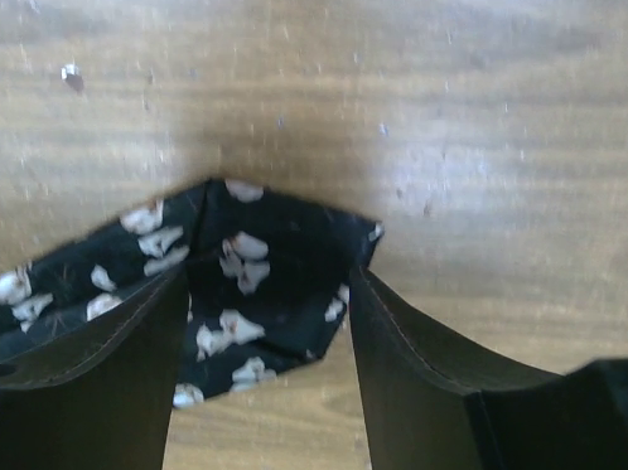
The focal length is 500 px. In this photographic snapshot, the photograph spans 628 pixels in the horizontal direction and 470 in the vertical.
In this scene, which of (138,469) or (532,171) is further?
(532,171)

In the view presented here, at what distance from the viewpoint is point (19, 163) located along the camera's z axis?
142mm

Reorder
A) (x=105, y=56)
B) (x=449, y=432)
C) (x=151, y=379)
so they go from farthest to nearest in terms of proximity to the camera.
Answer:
(x=105, y=56)
(x=151, y=379)
(x=449, y=432)

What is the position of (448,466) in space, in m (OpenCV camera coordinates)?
(0.017, 0.029, 0.063)

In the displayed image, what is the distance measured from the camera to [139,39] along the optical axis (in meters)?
0.128

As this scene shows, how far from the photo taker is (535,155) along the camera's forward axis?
0.489ft

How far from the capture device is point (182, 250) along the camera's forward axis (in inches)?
6.14

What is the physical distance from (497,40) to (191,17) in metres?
0.082

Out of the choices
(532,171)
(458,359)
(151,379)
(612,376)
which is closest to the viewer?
(612,376)

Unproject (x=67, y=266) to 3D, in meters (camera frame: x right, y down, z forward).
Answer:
(-0.080, 0.010, 0.157)

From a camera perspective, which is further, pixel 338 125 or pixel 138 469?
pixel 338 125

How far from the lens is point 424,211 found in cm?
15.6

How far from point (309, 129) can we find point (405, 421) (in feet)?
0.284

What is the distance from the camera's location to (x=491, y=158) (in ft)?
0.488

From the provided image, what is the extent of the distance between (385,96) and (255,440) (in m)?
0.141

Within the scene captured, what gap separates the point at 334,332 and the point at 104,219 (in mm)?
85

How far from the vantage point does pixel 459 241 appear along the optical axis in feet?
0.529

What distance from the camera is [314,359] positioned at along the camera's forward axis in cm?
17.8

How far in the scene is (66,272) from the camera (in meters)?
0.158

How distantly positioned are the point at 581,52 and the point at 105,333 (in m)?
0.139

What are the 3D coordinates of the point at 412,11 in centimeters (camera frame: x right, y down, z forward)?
(2.6, -5.9, 12.9)

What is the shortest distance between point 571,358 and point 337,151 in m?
0.118

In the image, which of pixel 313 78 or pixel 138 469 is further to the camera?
pixel 313 78
